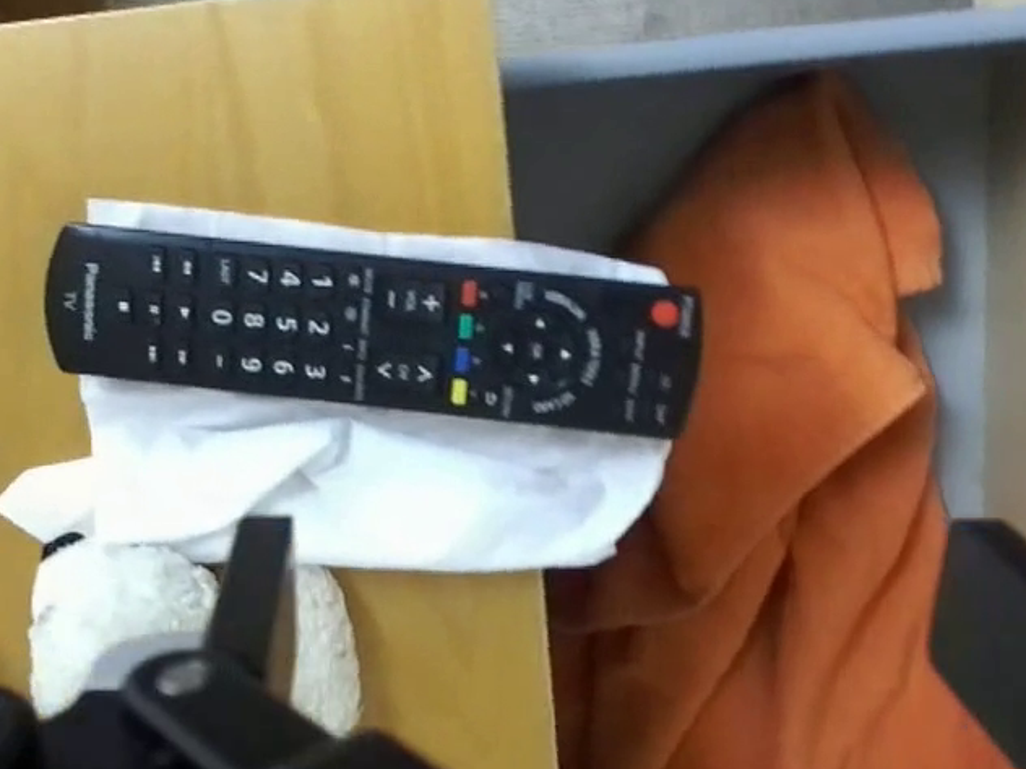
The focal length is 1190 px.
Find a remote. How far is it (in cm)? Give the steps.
Pixel: (185, 310)
Endpoints: (46, 295), (697, 365)
Size in the image = √((697 - 46)² + (365 - 295)²) = 655 px
Real size ≈ 21.1 cm
Distance from the camera = focal length · real size / size in the image = 1190 · 21.1 / 655 = 38.3 cm
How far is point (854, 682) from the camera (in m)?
0.62
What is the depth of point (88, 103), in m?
0.40
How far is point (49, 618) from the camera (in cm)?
37.6
